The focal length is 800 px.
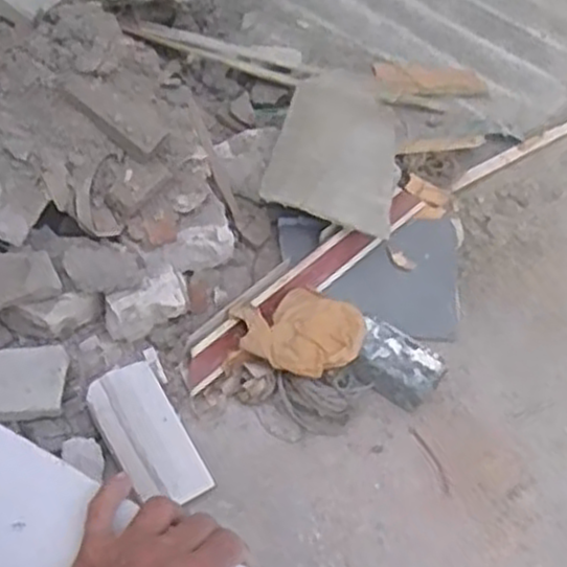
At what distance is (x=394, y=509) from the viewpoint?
1089 mm

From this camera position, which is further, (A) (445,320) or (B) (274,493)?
(A) (445,320)

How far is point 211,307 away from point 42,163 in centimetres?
32.6

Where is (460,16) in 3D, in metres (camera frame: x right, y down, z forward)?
(0.350, -0.532, 1.702)

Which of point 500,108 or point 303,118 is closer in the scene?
point 303,118

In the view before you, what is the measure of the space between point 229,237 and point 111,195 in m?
0.192

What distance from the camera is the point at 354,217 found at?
125.4 centimetres

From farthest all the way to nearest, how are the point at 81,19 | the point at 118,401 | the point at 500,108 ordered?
1. the point at 500,108
2. the point at 81,19
3. the point at 118,401

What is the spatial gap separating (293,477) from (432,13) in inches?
41.23

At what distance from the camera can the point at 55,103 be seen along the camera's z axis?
111.8cm

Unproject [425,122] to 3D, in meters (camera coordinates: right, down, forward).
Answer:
(0.253, -0.289, 1.524)

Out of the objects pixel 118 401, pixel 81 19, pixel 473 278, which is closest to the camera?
pixel 118 401

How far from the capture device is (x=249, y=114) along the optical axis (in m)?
1.447

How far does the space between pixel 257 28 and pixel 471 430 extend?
0.900 metres

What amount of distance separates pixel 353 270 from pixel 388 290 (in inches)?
2.47

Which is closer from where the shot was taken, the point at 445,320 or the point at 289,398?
the point at 289,398

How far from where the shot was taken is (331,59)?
1618 millimetres

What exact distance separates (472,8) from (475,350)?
808mm

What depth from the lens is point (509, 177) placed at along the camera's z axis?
1467mm

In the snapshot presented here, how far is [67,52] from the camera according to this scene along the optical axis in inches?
44.46

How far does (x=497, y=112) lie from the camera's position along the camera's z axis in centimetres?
153.4

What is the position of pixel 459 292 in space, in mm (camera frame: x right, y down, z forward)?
(271, 16, 1289)

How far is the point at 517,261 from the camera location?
1.356 meters
